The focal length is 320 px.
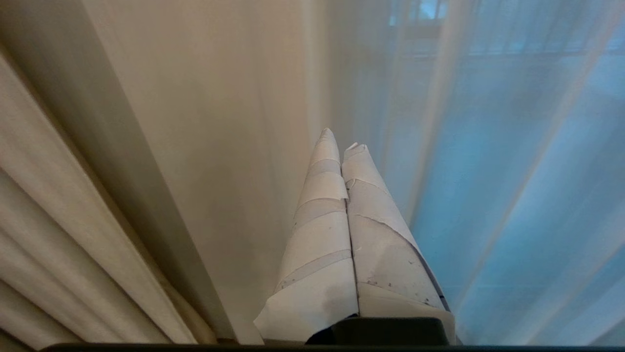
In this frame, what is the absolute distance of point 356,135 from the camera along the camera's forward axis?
573mm

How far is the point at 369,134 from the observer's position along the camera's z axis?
569 millimetres

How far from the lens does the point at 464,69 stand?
52.2 centimetres

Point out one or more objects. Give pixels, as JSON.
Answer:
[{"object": "sheer", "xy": [488, 171]}, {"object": "cream drape", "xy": [59, 234]}]
